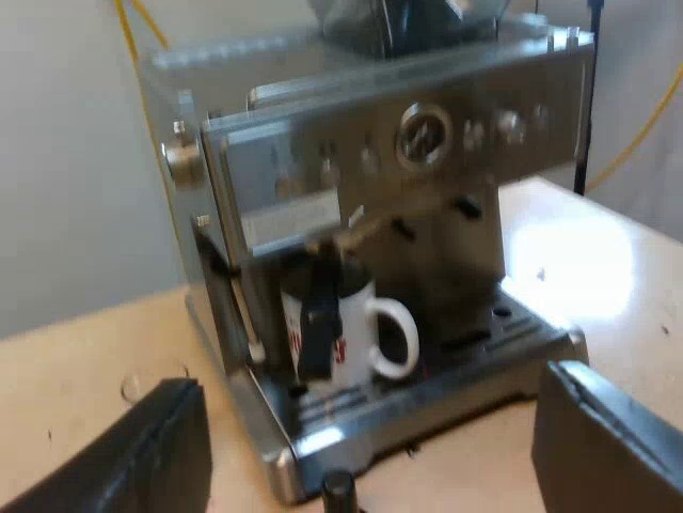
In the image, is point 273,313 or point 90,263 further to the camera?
point 90,263

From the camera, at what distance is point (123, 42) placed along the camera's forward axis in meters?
1.07

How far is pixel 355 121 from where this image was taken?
0.42 metres

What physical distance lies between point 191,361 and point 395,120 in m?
0.39

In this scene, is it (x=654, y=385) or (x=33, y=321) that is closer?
(x=654, y=385)

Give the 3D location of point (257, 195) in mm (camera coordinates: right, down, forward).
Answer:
(-59, -50, 415)

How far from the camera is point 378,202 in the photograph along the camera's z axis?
1.507ft

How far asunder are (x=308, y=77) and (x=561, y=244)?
51.3 cm

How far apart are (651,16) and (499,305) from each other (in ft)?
3.77

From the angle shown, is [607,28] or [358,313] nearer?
[358,313]

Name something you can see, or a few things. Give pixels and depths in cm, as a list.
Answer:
- steel espresso machine (384, 171): 45.1 cm
- bean hopper (407, 21): 47.9 cm
- small black knob (338, 490): 45.7 cm
- white mug (352, 331): 53.4 cm
- dark handle (317, 321): 41.9 cm

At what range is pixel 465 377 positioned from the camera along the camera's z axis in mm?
569

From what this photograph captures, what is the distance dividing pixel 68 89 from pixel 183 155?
28.74 inches

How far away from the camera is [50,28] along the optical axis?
40.05 inches

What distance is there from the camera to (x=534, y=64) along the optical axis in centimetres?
46.9

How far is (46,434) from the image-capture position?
62.9cm

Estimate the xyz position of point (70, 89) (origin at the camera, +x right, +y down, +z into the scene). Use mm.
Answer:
(-454, -299, 1063)

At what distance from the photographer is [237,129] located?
0.39 m
